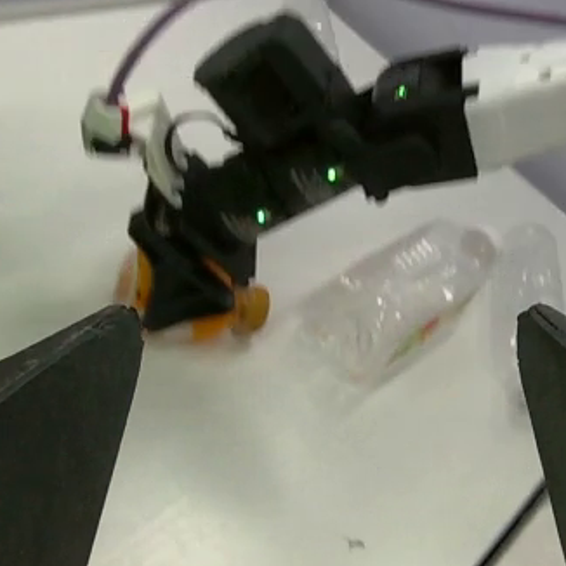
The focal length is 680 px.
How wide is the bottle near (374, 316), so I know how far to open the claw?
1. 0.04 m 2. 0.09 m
2

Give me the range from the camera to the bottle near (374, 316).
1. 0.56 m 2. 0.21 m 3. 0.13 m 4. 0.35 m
1

